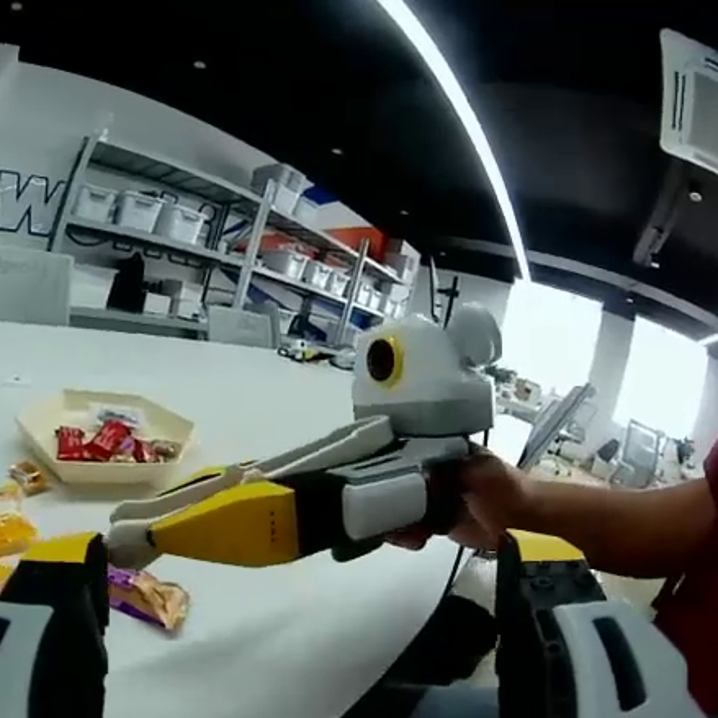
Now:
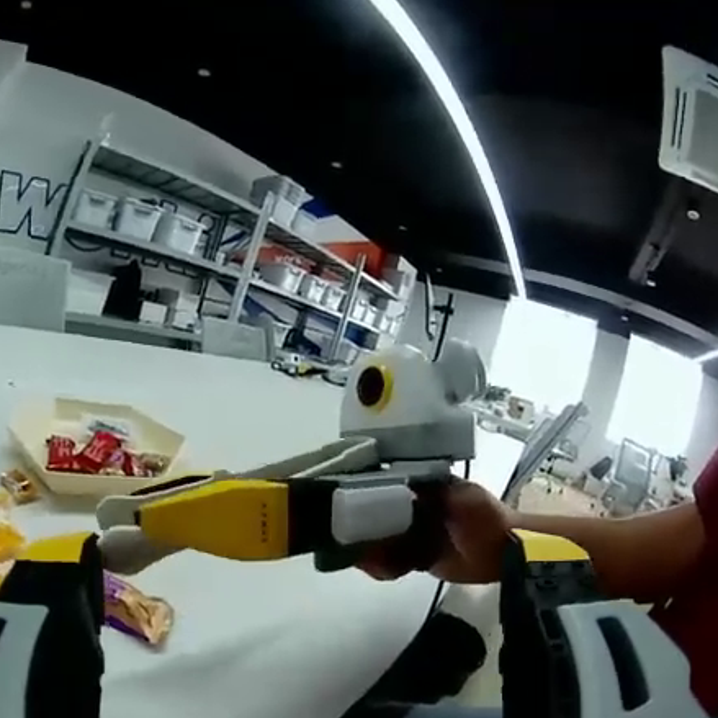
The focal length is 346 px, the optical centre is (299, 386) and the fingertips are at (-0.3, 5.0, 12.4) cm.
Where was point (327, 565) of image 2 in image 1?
[343, 555]
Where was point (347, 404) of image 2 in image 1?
[358, 382]
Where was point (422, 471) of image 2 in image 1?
[437, 452]
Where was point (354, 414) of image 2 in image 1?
[365, 390]
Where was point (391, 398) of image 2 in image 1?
[403, 371]
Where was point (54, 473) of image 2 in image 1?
[65, 462]
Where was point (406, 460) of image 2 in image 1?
[421, 437]
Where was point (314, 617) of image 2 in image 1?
[318, 605]
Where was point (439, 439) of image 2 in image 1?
[454, 412]
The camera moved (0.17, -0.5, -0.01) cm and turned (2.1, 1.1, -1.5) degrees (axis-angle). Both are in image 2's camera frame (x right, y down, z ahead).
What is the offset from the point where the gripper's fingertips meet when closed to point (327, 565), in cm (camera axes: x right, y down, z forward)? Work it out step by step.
Match in image 1: (343, 555)
Lens distortion: too large to triangulate
Estimated depth ≈ 13.1 cm
Right of the camera ≈ 1.2 cm
Down from the camera ≈ 7.5 cm
From the fingertips = (right, down, depth) - fingertips = (1.2, 7.5, 13.1) - (-0.3, 5.0, 12.4) = (1.5, 2.5, 0.7) cm
Between the fingers? no
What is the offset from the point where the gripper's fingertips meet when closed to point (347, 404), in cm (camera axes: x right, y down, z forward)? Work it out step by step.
Match in image 1: (358, 382)
Lens distortion: small
Corrected for the turn = (358, 382) rotated by (-2.1, -1.1, 1.5) degrees = (351, 396)
Shift in y = 396 - 404 = -8 px, too small to triangulate
Estimated depth ≈ 21.3 cm
Right of the camera = (x - centre x) * depth / focal length = (347 - 299) * 21.3 / 346 = 3.0 cm
Down from the camera = (y - centre y) * depth / focal length = (404 - 386) * 21.3 / 346 = 1.1 cm
From the fingertips = (right, down, depth) - fingertips = (3.0, 1.1, 21.3) - (-0.3, 5.0, 12.4) = (3.3, -3.9, 8.9) cm
Between the fingers? no
